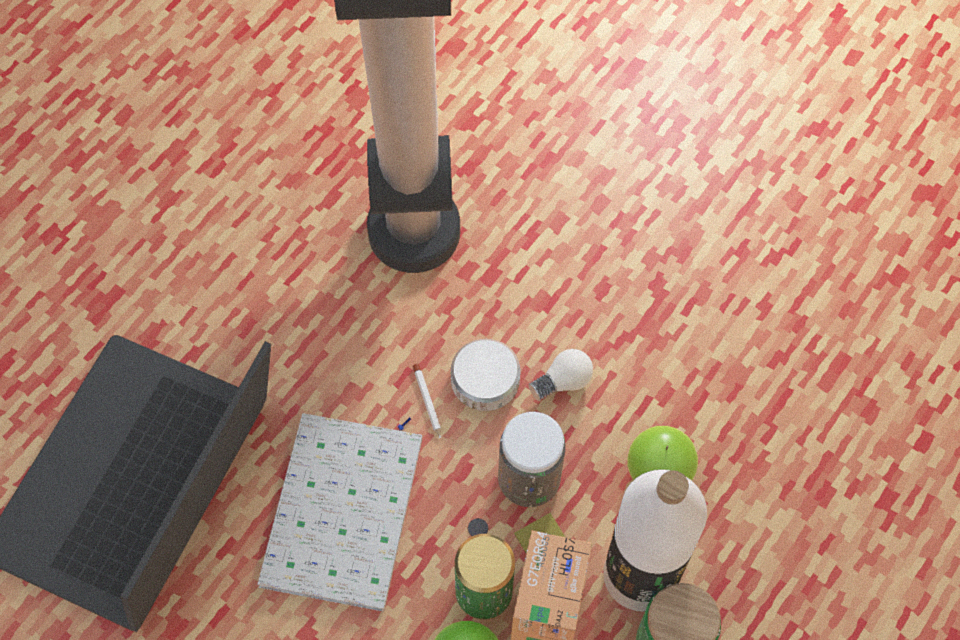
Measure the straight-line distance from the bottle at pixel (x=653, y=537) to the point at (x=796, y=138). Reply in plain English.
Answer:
Measured in 3D, the distance from the bottle at pixel (x=653, y=537) to the point at (x=796, y=138) is 0.72 metres.
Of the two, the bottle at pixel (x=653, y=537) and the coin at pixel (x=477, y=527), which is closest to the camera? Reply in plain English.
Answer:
Looking at the bottle at pixel (x=653, y=537) and the coin at pixel (x=477, y=527), the camera sits closer to the bottle.
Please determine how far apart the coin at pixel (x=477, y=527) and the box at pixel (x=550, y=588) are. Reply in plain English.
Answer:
The distance from the coin at pixel (x=477, y=527) to the box at pixel (x=550, y=588) is 0.22 metres.
